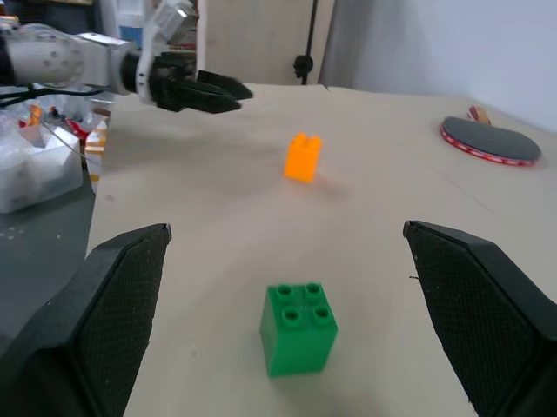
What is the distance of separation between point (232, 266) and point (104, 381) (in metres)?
0.189

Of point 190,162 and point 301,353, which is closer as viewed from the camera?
point 301,353

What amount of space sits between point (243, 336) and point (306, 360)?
0.042 meters

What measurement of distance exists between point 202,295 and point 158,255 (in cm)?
14.3

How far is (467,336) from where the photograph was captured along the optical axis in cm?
7.3

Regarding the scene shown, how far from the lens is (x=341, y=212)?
1.074 ft

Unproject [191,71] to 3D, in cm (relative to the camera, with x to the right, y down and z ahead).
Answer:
(-9.2, -15.2, 38.5)

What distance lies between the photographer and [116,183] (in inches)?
12.66

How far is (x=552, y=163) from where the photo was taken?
516 millimetres

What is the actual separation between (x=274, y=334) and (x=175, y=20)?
1.054 feet

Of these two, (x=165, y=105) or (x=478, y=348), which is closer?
(x=478, y=348)

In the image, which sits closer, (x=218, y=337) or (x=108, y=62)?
(x=218, y=337)

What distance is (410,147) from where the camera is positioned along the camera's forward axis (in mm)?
492

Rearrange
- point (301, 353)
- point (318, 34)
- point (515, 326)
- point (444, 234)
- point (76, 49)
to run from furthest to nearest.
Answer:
point (318, 34)
point (76, 49)
point (301, 353)
point (444, 234)
point (515, 326)

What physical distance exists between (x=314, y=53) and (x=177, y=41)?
92.2 centimetres

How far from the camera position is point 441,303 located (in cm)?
8.4

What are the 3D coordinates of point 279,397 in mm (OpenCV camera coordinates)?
(3, 99, 177)

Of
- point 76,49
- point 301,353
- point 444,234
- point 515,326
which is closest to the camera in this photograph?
point 515,326

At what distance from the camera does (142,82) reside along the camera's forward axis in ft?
1.186

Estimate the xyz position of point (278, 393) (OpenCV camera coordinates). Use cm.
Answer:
(0.3, 9.8, 17.8)

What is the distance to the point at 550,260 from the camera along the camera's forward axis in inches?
11.87

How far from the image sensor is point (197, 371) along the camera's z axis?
7.19 inches

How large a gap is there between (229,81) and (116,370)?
0.394 meters
